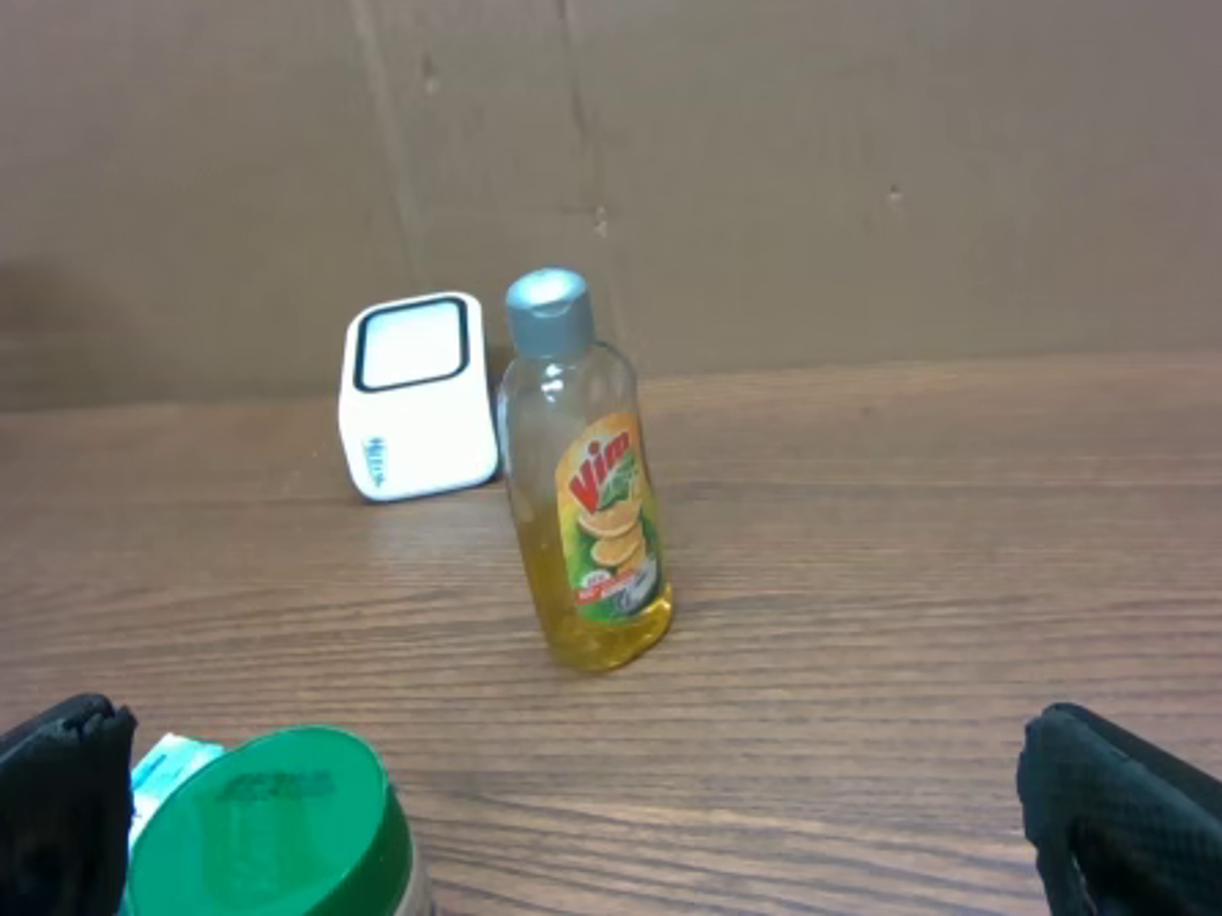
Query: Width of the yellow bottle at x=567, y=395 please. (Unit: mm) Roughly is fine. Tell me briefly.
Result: About 55 mm across.
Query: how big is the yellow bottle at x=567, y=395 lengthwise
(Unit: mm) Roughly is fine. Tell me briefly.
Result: About 166 mm.
